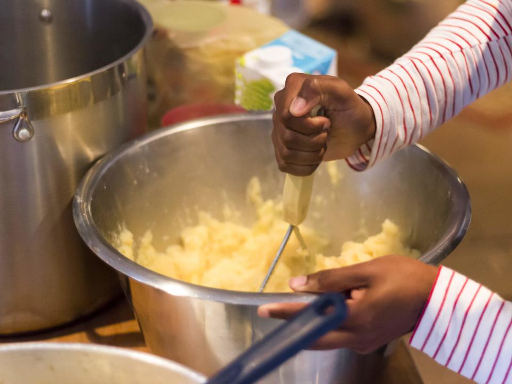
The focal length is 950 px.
Input: Q: distance between the surface at (125, 324) and the milk carton at (278, 66)? Reply in plain English.
Output: 36.3 centimetres
Input: 50 centimetres: is the milk carton farther than that from the camera? (Y/N)
Output: Y.
Input: the depth at the surface at (302, 295)? Reply in plain English.
Output: It's about 78.9 centimetres away.
Input: Which of the surface at (173, 294) and the surface at (125, 324) is the camera farther from? Reply in plain English.
Output: Probably the surface at (125, 324).
